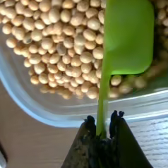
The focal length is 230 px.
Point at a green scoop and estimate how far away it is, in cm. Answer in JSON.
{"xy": [128, 34], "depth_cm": 11.1}
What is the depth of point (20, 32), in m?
0.140
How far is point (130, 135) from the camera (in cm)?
7.5
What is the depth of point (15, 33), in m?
0.141
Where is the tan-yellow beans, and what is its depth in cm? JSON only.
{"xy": [56, 22], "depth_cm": 13.4}
